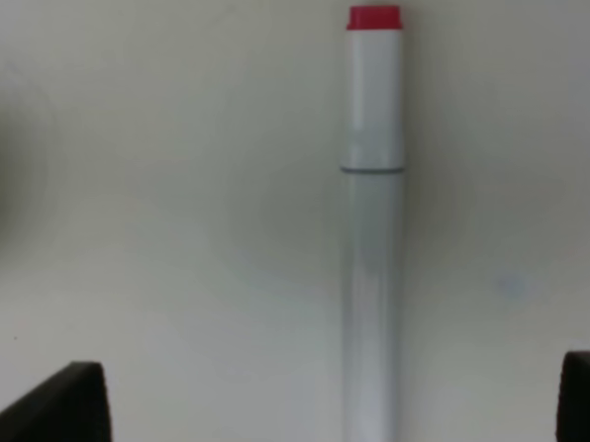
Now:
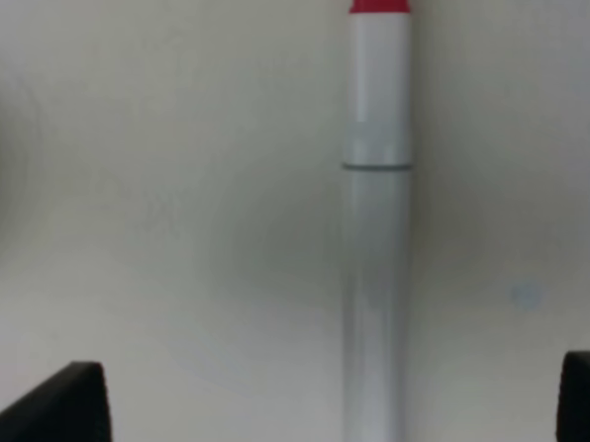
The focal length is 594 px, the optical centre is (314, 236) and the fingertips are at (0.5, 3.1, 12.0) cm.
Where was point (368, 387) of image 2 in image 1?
[366, 376]
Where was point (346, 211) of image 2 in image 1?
[344, 211]
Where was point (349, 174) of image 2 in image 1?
[347, 177]
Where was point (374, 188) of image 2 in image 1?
[370, 190]
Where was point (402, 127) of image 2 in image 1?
[395, 133]
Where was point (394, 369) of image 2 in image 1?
[389, 358]
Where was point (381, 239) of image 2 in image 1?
[376, 237]
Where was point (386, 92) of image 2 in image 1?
[381, 102]
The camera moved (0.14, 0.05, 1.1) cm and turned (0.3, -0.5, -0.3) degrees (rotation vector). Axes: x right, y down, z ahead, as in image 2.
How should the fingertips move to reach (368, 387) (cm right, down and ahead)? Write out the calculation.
Match in image 1: (366, 376)
Lens distortion: small
Without the rotation = (366, 376) rotated by (-0.3, 0.5, 0.3) degrees = (371, 380)
Shift in y = 380 - 387 = -7 px, too small to triangulate
Depth by eye ≈ 15.4 cm
Right of the camera = (x - centre x) · depth / focal length = (368 - 314) · 15.4 / 594 = 1.4 cm
Down from the camera = (y - centre y) · depth / focal length = (387 - 236) · 15.4 / 594 = 3.9 cm
From the fingertips = (right, down, depth) - fingertips = (1.4, 3.9, 15.4) - (0.5, 3.1, 12.0) = (0.9, 0.8, 3.4) cm
If I closed now, would that point be between the fingertips? no
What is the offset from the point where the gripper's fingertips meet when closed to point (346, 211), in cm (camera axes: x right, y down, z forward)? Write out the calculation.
Match in image 1: (344, 211)
Lens distortion: small
Without the rotation = (344, 211) rotated by (-0.3, 0.5, 0.3) degrees = (349, 214)
Shift in x = 349 - 346 = 3 px, too small to triangulate
Depth by eye ≈ 14.3 cm
Right of the camera = (x - centre x) · depth / focal length = (346 - 314) · 14.3 / 594 = 0.8 cm
Down from the camera = (y - centre y) · depth / focal length = (211 - 236) · 14.3 / 594 = -0.6 cm
From the fingertips = (right, down, depth) - fingertips = (0.8, -0.6, 14.3) - (0.5, 3.1, 12.0) = (0.3, -3.7, 2.3) cm
If I closed now, would that point be between the fingertips? no
